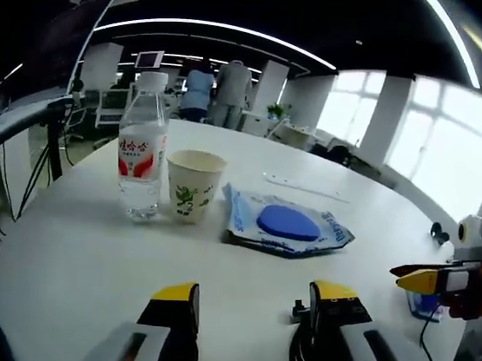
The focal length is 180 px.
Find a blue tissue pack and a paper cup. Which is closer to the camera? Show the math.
Blue tissue pack: at (268, 223), depth ≈ 26.8 cm
Paper cup: at (194, 170), depth ≈ 18.9 cm
Compare the depths: 18.9 < 26.8
Closer: paper cup
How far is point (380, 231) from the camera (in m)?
0.425
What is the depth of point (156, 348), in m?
0.045
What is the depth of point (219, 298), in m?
0.162
